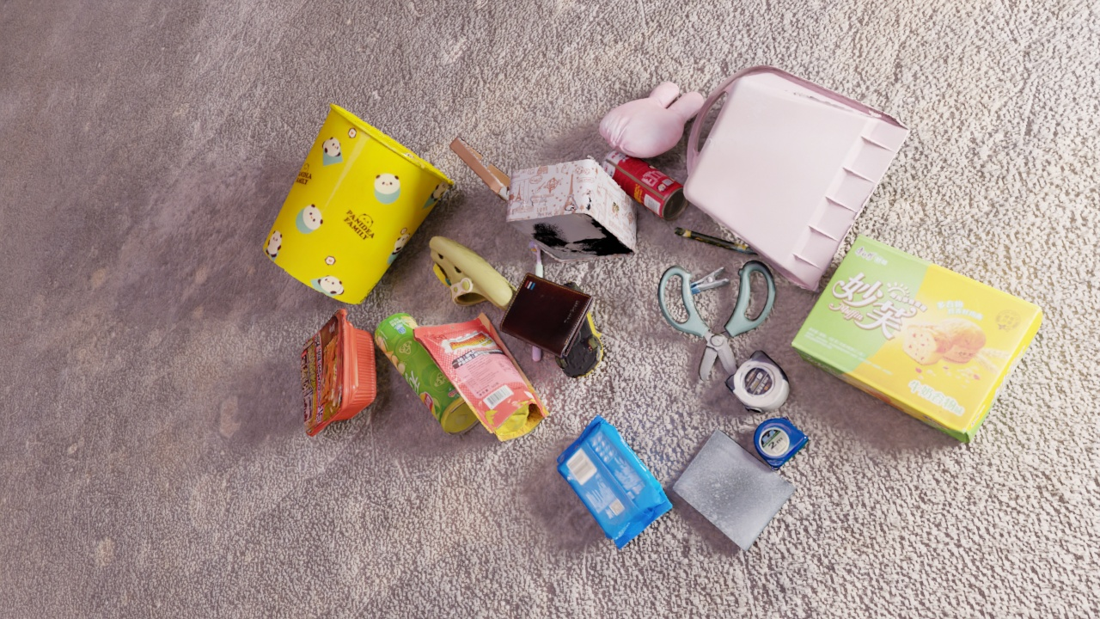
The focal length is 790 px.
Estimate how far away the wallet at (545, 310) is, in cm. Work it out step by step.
Edge pixels: (513, 297), (579, 328)
Physical size across the view ≈ 10.3 cm
Size in pixels = √((579 − 513)² + (328 − 297)²) = 73 px
Distance from the camera = focal length × physical size ÷ size in pixels = 790 × 10.3 ÷ 73 = 111.5 cm
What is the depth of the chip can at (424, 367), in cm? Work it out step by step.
Edge pixels: (386, 318), (458, 433)
Physical size across the view ≈ 20.6 cm
Size in pixels = √((458 − 386)² + (433 − 318)²) = 136 px
Distance from the camera = focal length × physical size ÷ size in pixels = 790 × 20.6 ÷ 136 = 119.7 cm
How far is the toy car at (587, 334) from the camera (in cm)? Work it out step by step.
Edge pixels: (578, 286), (567, 376)
Physical size across the view ≈ 12.8 cm
Size in pixels = √((578 − 567)² + (376 − 286)²) = 91 px
Distance from the camera = focal length × physical size ÷ size in pixels = 790 × 12.8 ÷ 91 = 111.1 cm
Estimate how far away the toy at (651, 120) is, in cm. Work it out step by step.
Edge pixels: (609, 146), (703, 96)
Physical size across the view ≈ 15.3 cm
Size in pixels = √((703 − 609)² + (146 − 96)²) = 106 px
Distance from the camera = focal length × physical size ÷ size in pixels = 790 × 15.3 ÷ 106 = 114.0 cm
